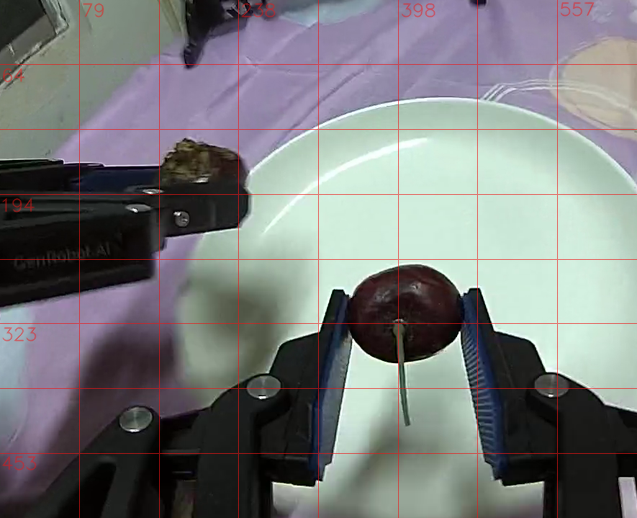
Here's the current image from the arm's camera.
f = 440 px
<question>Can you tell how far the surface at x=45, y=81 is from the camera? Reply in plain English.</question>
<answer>I'd estimate 111.0 cm.</answer>
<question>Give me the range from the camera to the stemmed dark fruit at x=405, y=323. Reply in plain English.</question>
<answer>Roughly 11.2 cm from the viewpoint.</answer>
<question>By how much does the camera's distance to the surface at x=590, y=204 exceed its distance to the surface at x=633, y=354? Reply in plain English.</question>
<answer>Estimated 5.8 cm.</answer>
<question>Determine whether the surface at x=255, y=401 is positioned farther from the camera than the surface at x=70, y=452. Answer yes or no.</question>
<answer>no</answer>
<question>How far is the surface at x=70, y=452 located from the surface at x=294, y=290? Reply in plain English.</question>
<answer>About 18.9 cm apart.</answer>
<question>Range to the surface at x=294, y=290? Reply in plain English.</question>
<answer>Estimated at 25.8 cm.</answer>
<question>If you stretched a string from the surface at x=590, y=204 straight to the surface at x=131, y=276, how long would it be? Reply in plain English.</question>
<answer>roughly 22.9 cm</answer>
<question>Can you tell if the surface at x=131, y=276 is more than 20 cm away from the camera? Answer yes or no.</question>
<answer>no</answer>
